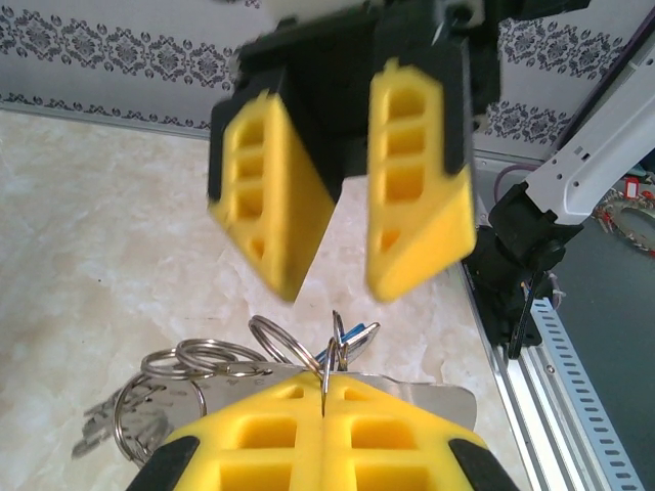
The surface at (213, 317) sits 432mm from the camera.
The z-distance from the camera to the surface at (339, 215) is 577mm.
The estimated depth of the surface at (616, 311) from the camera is 571mm.
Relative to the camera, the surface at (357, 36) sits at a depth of 130mm.
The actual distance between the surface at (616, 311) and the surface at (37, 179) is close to 805mm.
